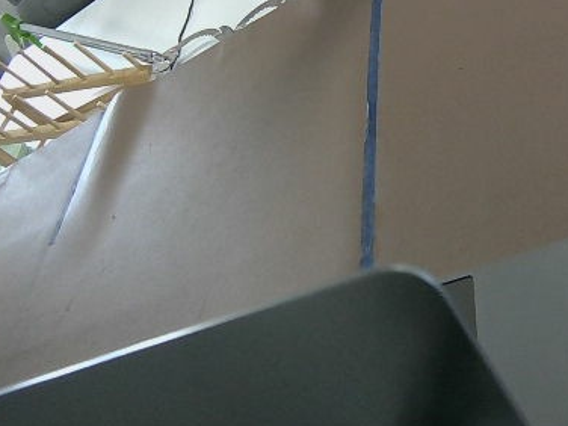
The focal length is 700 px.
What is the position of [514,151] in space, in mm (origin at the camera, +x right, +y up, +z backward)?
(132, 35, -390)

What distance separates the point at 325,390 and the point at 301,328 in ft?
0.056

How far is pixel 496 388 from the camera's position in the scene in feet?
0.412

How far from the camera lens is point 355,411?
0.138 m

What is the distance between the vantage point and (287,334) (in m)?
0.129

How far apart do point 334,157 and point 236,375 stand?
1.216ft

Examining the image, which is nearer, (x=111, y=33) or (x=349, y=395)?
(x=349, y=395)

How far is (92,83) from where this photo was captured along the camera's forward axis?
3.579 feet

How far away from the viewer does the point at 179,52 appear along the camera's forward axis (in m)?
1.044

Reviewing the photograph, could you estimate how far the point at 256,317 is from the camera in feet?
0.418

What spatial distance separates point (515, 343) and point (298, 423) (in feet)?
0.670

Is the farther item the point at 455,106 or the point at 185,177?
the point at 185,177

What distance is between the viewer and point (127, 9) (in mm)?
1355

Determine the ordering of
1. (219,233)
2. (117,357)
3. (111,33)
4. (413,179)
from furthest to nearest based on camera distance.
(111,33), (219,233), (413,179), (117,357)

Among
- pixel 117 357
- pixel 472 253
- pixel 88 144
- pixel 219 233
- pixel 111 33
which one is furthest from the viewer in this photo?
pixel 111 33

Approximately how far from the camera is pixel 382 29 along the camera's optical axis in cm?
54.9

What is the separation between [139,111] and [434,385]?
0.691m

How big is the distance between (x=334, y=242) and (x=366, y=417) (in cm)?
31.3

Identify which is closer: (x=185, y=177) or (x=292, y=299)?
(x=292, y=299)

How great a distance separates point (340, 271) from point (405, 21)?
0.219 meters

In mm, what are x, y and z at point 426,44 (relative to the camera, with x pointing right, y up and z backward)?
(105, 124, -500)

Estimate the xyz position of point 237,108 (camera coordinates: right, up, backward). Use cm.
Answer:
(-4.2, 9.6, -63.7)

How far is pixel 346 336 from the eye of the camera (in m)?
0.126
